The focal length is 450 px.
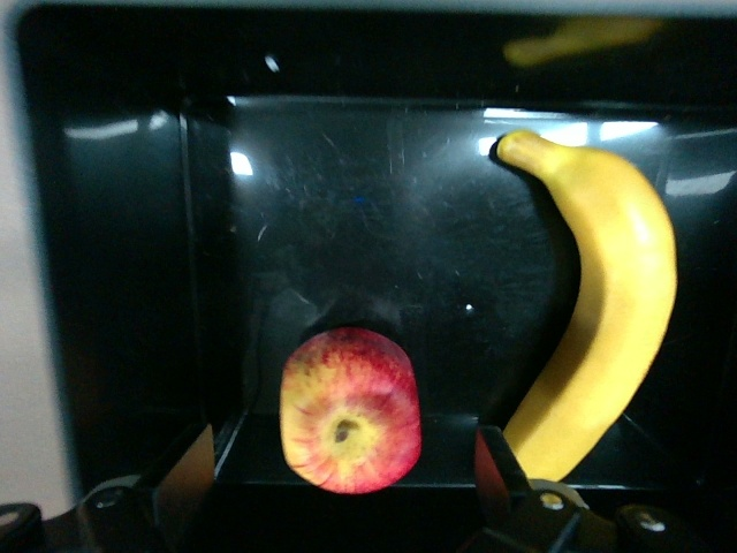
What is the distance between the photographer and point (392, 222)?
0.234 metres

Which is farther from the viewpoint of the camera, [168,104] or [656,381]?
[656,381]

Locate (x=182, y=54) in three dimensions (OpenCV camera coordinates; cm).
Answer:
(-7.0, -8.4, 16.4)

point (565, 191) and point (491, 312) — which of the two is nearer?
point (565, 191)

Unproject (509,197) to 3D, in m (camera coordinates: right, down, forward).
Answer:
(0.071, -0.044, 0.231)

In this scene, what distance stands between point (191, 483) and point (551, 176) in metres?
0.193

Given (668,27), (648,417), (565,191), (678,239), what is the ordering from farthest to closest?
(648,417) > (678,239) > (565,191) > (668,27)

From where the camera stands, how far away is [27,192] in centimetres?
13.4

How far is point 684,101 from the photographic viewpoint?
0.215 meters

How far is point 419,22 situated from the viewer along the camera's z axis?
0.133 metres

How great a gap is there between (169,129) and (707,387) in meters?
0.322

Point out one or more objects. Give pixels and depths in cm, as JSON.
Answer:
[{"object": "box floor", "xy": [369, 230], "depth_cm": 23.5}, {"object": "apple", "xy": [351, 409], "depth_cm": 18.8}]

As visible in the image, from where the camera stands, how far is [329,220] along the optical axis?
0.234 meters

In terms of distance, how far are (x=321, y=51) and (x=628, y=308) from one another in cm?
17.0

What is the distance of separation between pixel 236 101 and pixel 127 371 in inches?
5.38

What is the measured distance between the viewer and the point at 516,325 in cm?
24.6

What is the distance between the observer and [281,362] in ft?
0.826

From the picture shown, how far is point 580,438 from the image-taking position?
0.217m
